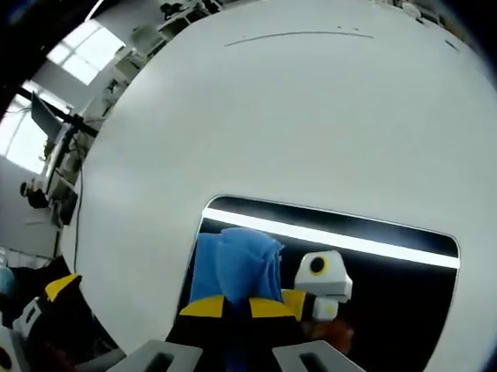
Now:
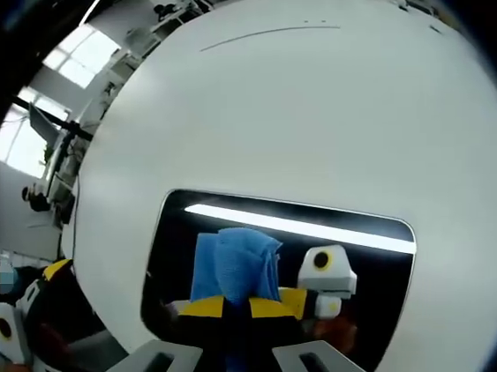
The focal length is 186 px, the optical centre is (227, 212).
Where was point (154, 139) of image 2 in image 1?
[173, 139]
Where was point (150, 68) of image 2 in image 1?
[160, 66]
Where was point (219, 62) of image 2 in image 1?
[245, 60]
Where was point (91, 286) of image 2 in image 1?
[95, 297]
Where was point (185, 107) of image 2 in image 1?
[211, 106]
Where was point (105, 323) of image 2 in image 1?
[113, 339]
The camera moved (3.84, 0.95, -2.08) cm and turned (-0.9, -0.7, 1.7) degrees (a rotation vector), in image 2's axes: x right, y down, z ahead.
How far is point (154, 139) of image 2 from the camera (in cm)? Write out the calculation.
Match in image 1: (173, 139)
Lens distortion: too large to triangulate
Estimated depth ≈ 25.4 cm
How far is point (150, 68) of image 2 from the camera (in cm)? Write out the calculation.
Match in image 1: (160, 66)
Lens distortion: too large to triangulate
Estimated depth ≈ 43.3 cm
